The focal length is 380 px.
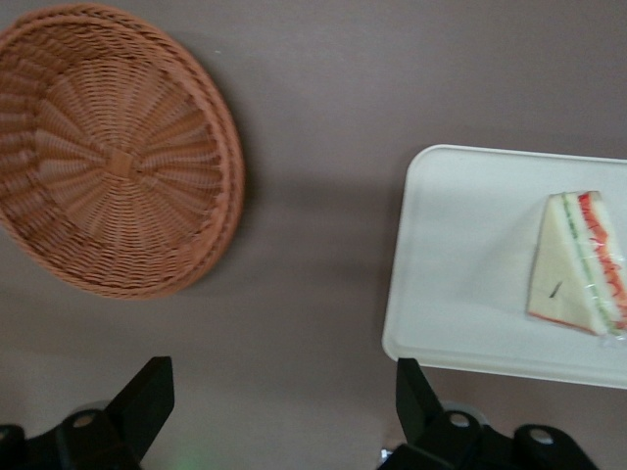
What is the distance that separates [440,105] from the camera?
38.1 cm

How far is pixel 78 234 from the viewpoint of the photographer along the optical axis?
45.3 centimetres

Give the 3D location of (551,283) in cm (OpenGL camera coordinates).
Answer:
(26.5, -4.9, -42.6)

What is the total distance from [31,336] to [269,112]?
18.10 inches

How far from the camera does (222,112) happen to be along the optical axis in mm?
349

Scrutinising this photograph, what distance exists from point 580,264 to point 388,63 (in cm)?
29.7

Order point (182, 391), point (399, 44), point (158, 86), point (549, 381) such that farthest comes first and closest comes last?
1. point (182, 391)
2. point (549, 381)
3. point (158, 86)
4. point (399, 44)

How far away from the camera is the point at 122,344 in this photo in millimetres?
517

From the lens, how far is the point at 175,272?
1.381 feet

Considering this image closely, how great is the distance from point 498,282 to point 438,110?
0.672ft

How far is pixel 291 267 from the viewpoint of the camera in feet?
1.489

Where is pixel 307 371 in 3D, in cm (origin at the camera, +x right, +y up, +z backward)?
(-1.2, -17.3, -50.0)

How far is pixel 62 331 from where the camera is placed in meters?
0.521

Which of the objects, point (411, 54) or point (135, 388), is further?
point (411, 54)

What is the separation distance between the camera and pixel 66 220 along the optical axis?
450mm

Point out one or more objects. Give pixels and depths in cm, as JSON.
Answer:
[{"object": "sandwich", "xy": [579, 262], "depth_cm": 41.0}, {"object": "tray", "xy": [460, 285], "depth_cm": 43.9}, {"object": "basket", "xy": [109, 148], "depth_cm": 41.8}]

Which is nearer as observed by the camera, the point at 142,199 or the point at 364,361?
the point at 142,199

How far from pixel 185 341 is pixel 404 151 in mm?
366
